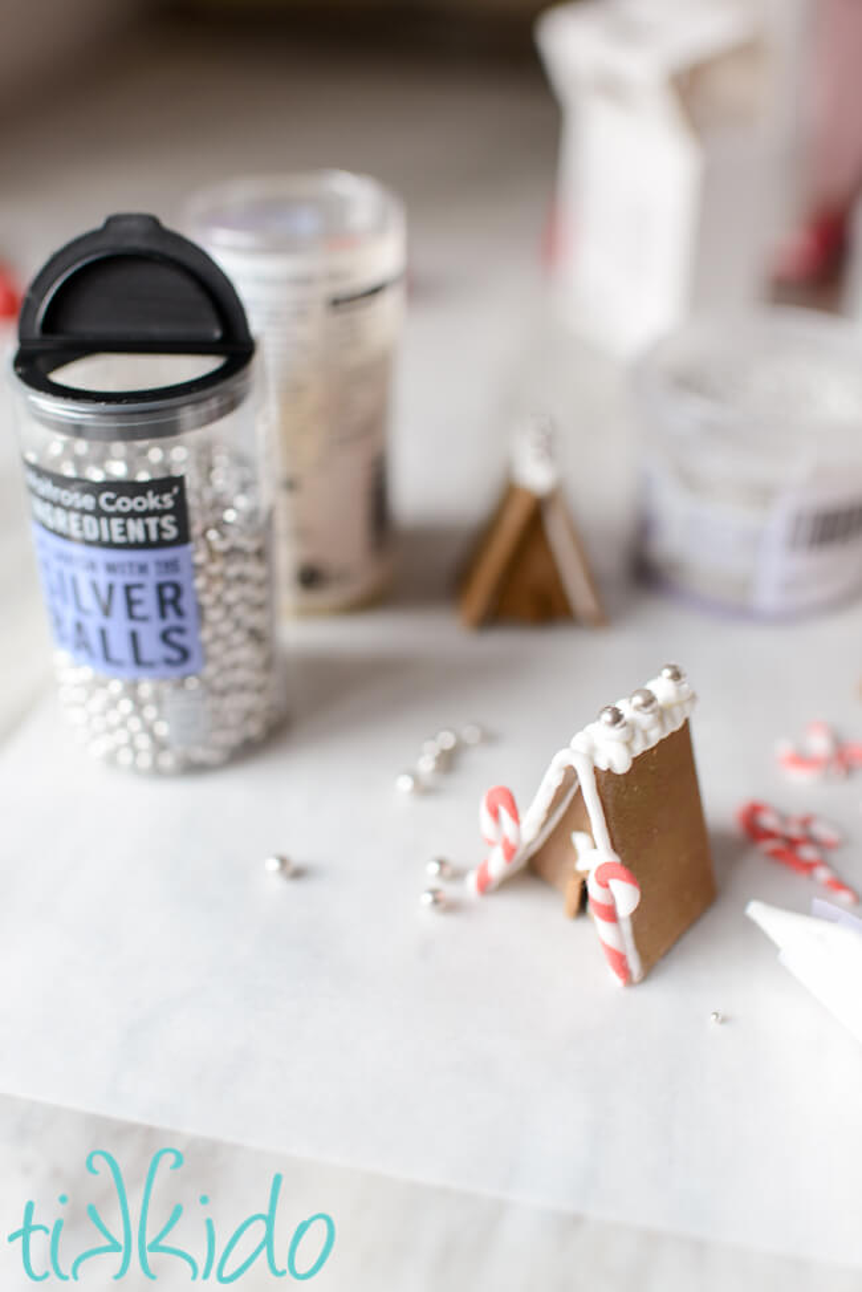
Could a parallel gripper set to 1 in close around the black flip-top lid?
no
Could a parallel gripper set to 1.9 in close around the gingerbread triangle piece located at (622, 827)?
yes
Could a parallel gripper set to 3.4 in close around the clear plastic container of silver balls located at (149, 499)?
yes
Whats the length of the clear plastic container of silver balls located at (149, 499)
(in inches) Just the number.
4.1
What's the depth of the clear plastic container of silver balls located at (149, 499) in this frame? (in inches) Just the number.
13.4
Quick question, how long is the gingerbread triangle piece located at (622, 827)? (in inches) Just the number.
2.1
